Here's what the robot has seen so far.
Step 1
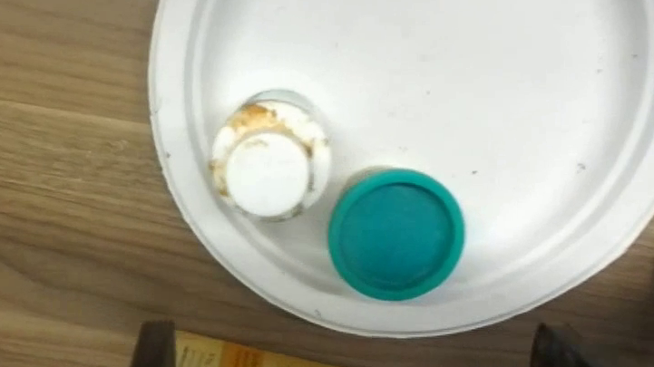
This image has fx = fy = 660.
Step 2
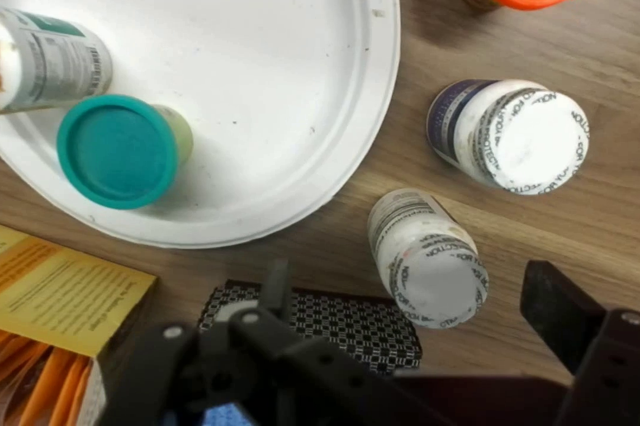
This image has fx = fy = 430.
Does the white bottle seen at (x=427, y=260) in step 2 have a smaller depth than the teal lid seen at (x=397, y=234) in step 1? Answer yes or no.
yes
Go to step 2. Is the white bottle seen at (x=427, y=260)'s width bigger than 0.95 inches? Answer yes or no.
yes
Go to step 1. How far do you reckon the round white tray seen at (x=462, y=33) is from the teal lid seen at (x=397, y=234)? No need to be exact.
4 inches
